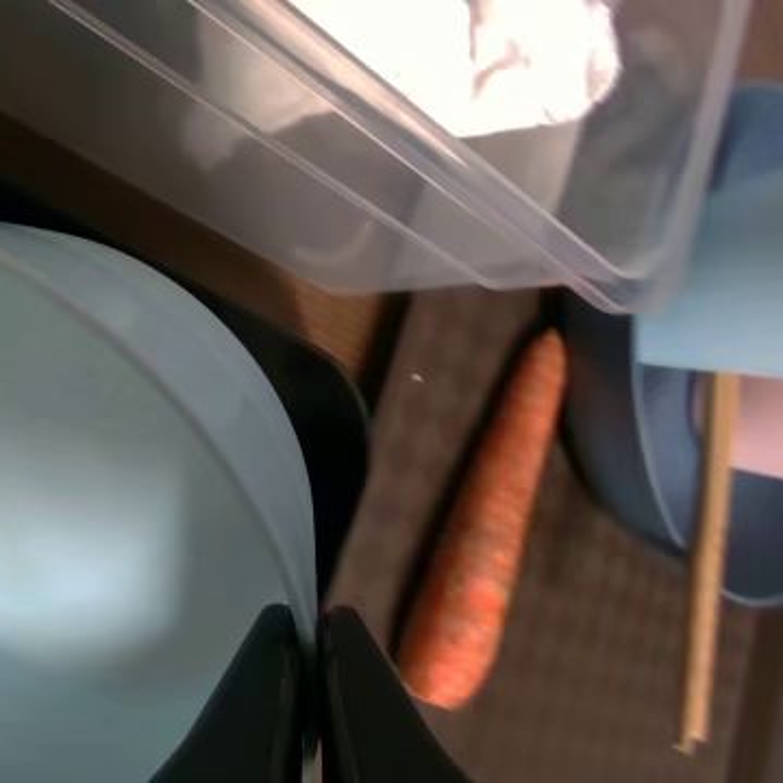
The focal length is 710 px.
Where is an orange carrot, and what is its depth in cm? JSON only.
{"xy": [449, 651], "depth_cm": 21.3}
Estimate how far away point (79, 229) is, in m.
0.173
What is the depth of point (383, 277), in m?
0.188
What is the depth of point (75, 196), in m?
0.176
